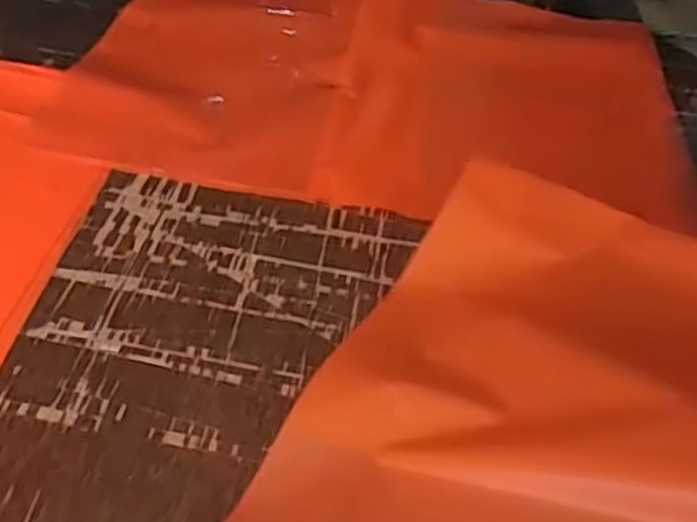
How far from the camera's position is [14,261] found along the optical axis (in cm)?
46.7

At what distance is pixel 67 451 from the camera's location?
0.38m

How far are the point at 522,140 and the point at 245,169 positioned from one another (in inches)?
9.42

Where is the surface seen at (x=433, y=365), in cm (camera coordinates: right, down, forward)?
(4.5, 5.5, 40.5)

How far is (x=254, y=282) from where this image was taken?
48.2 cm

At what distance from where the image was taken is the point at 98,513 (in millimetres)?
360

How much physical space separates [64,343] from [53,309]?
0.095 ft

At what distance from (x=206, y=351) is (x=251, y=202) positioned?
140 millimetres

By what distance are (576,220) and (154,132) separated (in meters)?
0.33

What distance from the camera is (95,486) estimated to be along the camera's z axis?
0.37 meters

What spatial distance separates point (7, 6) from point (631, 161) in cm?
60.0

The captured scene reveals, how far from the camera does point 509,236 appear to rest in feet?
1.55

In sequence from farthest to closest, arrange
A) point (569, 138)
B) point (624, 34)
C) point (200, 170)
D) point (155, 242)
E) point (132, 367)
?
1. point (624, 34)
2. point (569, 138)
3. point (200, 170)
4. point (155, 242)
5. point (132, 367)

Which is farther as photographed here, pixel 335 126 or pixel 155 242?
pixel 335 126

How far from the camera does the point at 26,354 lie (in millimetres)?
422

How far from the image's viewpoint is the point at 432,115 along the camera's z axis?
0.66m

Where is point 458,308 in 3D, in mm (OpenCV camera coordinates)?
(62, 27, 435)

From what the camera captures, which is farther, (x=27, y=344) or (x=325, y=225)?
(x=325, y=225)

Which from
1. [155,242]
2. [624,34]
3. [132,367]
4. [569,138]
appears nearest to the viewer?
[132,367]

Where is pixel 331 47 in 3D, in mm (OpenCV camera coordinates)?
(-16, -199, 698)

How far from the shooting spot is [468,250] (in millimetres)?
466

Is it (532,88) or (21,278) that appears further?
(532,88)

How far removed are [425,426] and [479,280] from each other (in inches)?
4.32
